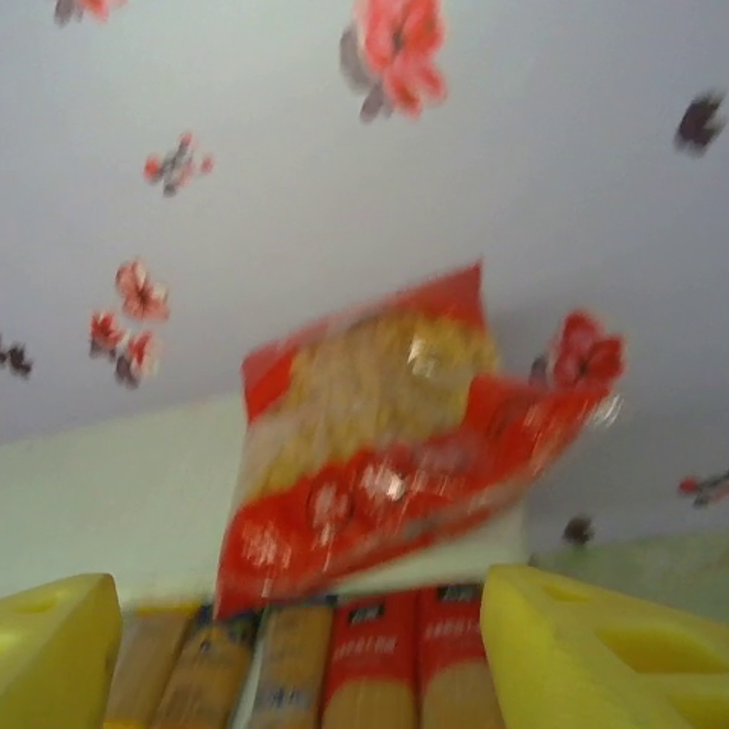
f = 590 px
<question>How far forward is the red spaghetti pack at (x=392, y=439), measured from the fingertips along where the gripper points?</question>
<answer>Approx. 15 centimeters.</answer>
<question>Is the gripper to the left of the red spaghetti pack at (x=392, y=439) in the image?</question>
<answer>yes</answer>
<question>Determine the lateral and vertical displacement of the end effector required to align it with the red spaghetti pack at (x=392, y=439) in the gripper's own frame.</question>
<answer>Right 4 centimeters; down 6 centimeters.</answer>
